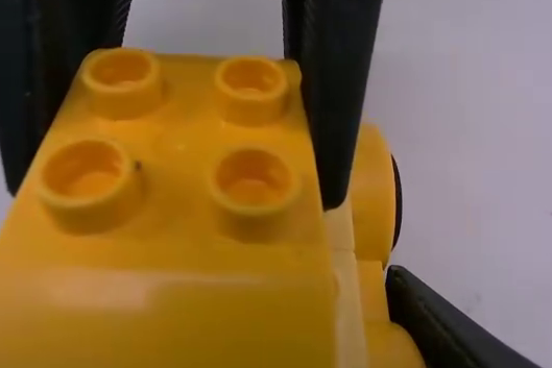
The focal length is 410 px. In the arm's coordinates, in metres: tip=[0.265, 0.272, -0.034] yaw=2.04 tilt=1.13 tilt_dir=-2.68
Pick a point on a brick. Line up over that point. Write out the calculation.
Brick: pixel (176, 168)
Where the gripper would land: (253, 291)
Error right in the picture: about -0.010 m
Error up in the picture: about -0.006 m, ignoring height (the point only appears above the landing spot because of the viewpoint)
Picture right, in the arm's axes = (cos(yaw), sin(yaw)) = (cos(2.04), sin(2.04)) = (-0.452, 0.892)
Picture up, in the arm's axes = (-sin(yaw), cos(yaw)) = (-0.892, -0.452)
Move = error right * picture right + error up * picture up = -0.010 * (-0.452, 0.892) + (-0.006) * (-0.892, -0.452) = (0.010, -0.006) m
Goal = tip + move = (0.265, 0.272) + (0.010, -0.006) = (0.275, 0.266) m
Distance to move = sqrt(0.010^2 + (-0.006)^2) = 0.012 m
Lined up before moving (within 0.02 m)? 0.012 < 0.02, so yes
